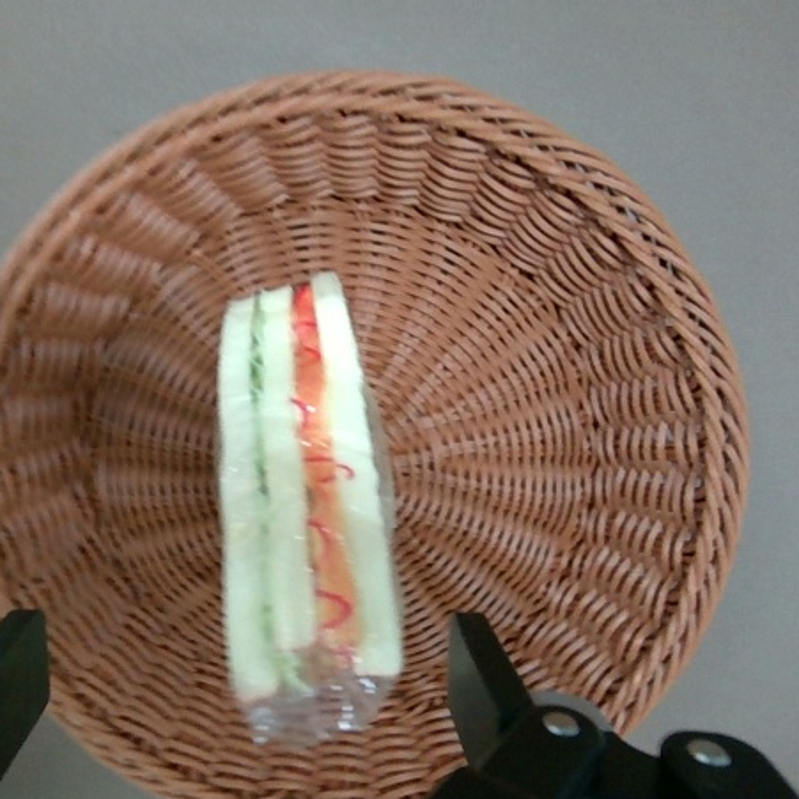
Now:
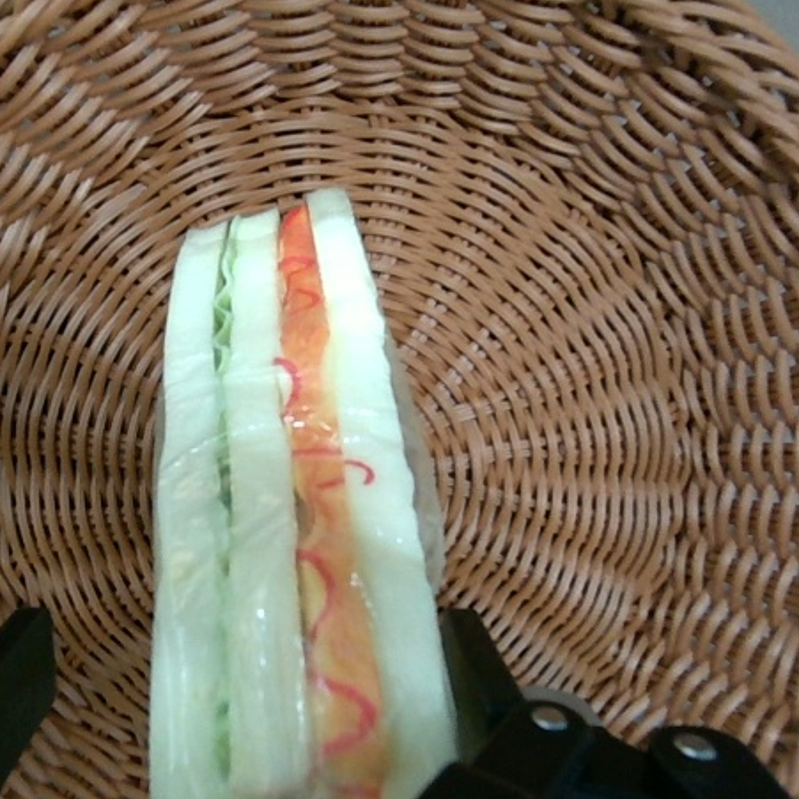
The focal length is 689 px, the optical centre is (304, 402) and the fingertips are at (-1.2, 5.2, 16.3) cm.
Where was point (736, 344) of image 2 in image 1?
[619, 370]
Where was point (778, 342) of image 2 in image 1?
[644, 371]
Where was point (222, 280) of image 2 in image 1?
[255, 341]
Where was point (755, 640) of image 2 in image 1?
[634, 578]
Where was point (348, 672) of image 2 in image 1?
[336, 586]
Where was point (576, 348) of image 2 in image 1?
[506, 374]
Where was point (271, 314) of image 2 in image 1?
[288, 367]
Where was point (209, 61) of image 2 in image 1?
[242, 185]
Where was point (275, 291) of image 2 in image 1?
[290, 350]
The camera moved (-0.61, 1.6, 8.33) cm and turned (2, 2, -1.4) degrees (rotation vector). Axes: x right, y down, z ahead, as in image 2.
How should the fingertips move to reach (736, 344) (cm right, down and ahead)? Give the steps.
In image 1: (619, 370)
Lens distortion: small
Corrected for the turn = (619, 370) rotated by (-2, -2, 1.4) degrees = (591, 402)
Parallax in x = 591 - 736 = -145 px
Pixels from centre = 591 - 304 = 287 px
Depth = (focal length · move right - pixels from centre · move ahead) / parallax = (689 · (-0.61) - 287 · 8.33) / (-145) = (-420.29 - 2390.71) / (-145) = -2811 / (-145) = 19.4 cm
Right of the camera = (x - centre x) · depth / focal length = (736 - 304) · 19.4 / 689 = 12.2 cm
Down from the camera = (y - centre y) · depth / focal length = (344 - 402) · 19.4 / 689 = -1.6 cm
From the fingertips = (right, down, depth) - fingertips = (12.2, -1.6, 19.4) - (-1.2, 5.2, 16.3) = (13.4, -6.8, 3.1) cm
Between the fingers? no
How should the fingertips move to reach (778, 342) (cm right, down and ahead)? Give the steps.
In image 1: (644, 371)
Lens distortion: small
Corrected for the turn = (644, 371) rotated by (-2, -2, 1.4) degrees = (615, 403)
Parallax in x = 615 - 778 = -163 px
Pixels from centre = 615 - 304 = 311 px
Depth = (focal length · move right - pixels from centre · move ahead) / parallax = (689 · (-0.61) - 311 · 8.33) / (-163) = (-420.29 - 2590.63) / (-163) = -3010.92 / (-163) = 18.5 cm
Right of the camera ≈ 12.9 cm
Down from the camera ≈ -1.6 cm
From the fingertips = (right, down, depth) - fingertips = (12.9, -1.6, 18.5) - (-1.2, 5.2, 16.3) = (14.1, -6.8, 2.2) cm
Between the fingers? no
